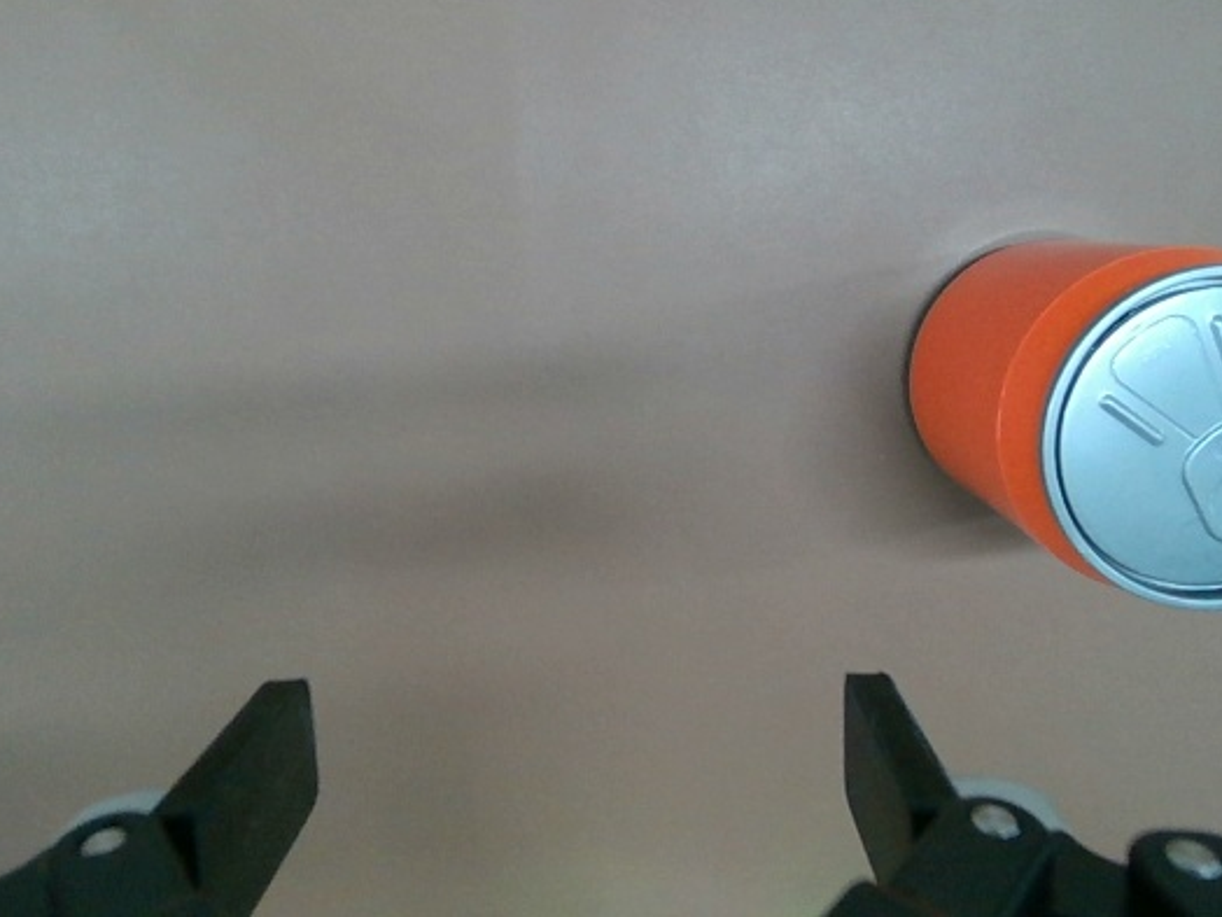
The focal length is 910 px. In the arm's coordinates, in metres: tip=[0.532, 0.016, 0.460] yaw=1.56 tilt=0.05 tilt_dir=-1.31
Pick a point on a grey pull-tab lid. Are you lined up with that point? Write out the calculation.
Grey pull-tab lid: pixel (1211, 439)
Where the gripper would land: (650, 360)
Gap right in the picture ≈ 0.267 m
Gap up in the picture ≈ -0.012 m
Picture right, in the arm's axes = (cos(yaw), sin(yaw)) = (cos(1.56), sin(1.56)) = (0.011, 1.000)
Picture up, in the arm's axes = (-sin(yaw), cos(yaw)) = (-1.000, 0.011)
Move = gap right × picture right + gap up × picture up = 0.267 × (0.011, 1.000) + (-0.012) × (-1.000, 0.011) = (0.015, 0.267) m
Goal = tip + move = (0.532, 0.016) + (0.015, 0.267) = (0.547, 0.283) m
Length of the move = √(0.015² + 0.267²) = 0.267 m
Lined up (within 0.02 m)? 0.267 ≥ 0.02, so no
